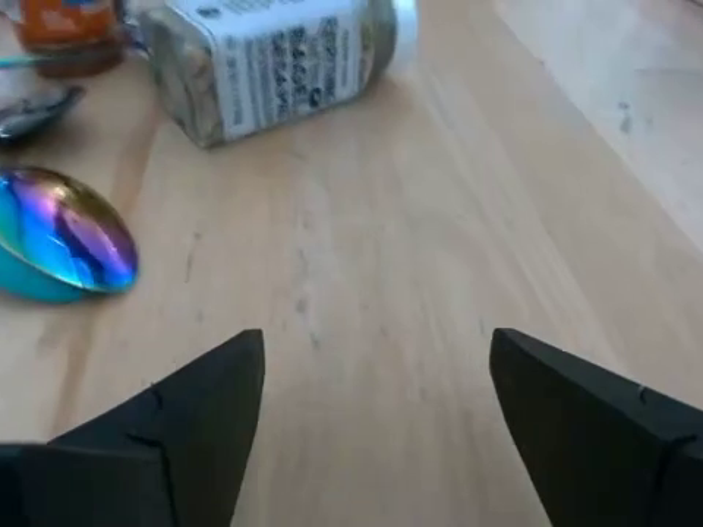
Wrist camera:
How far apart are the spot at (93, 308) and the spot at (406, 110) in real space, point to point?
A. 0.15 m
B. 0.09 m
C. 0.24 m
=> A.
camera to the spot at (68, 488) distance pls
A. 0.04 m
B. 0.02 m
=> A.
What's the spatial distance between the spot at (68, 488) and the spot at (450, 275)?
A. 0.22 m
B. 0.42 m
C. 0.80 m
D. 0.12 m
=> D.
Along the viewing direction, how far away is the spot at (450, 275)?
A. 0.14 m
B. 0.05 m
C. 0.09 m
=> A.
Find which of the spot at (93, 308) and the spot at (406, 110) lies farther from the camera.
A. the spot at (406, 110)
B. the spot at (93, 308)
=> A.
